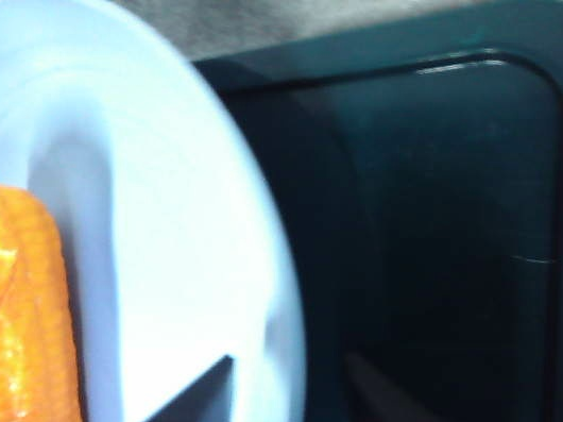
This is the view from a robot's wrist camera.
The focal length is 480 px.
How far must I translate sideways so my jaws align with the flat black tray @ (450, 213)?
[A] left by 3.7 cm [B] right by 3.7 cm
B
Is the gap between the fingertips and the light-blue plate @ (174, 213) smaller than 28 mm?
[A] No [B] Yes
A
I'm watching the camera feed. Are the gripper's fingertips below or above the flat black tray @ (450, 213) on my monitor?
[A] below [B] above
A
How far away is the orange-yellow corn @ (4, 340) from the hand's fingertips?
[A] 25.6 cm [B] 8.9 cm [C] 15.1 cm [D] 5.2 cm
B
